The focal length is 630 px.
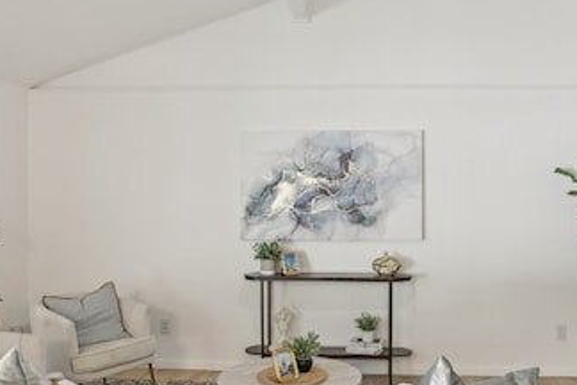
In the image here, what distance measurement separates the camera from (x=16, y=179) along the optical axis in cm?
547

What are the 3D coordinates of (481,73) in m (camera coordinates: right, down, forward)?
(1.56, -0.95, 4.98)

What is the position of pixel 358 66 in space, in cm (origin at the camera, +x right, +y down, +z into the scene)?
(58, -101, 513)

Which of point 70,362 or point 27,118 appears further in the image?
point 27,118

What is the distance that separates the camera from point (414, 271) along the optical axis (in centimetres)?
501

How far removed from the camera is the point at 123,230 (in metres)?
5.46

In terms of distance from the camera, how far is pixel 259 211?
206 inches

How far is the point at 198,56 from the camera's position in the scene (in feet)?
17.6

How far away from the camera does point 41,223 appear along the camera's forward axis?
5588 mm

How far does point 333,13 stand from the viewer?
517 centimetres

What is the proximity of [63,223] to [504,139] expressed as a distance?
3722 mm

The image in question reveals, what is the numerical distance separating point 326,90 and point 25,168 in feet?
8.53

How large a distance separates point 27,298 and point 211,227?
1681mm

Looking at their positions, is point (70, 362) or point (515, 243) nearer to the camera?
point (70, 362)

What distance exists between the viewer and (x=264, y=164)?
523cm

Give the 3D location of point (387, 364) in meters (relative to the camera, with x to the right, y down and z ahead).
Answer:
(0.81, 1.40, 5.04)

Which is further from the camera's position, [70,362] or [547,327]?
[547,327]

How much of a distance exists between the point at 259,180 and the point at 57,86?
1.88 meters

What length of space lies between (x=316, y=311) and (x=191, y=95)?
2.05 m

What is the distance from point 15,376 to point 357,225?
3326mm

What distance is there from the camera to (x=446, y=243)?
4971 mm
